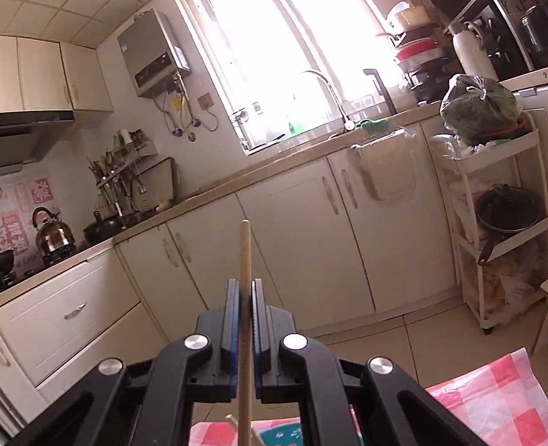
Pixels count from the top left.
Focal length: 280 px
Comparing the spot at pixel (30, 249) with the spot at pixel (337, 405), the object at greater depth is the spot at pixel (30, 249).
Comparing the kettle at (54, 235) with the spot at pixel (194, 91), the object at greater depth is the spot at pixel (194, 91).
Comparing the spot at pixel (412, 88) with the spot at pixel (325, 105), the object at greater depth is the spot at pixel (325, 105).
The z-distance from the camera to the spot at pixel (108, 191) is 163 cm.
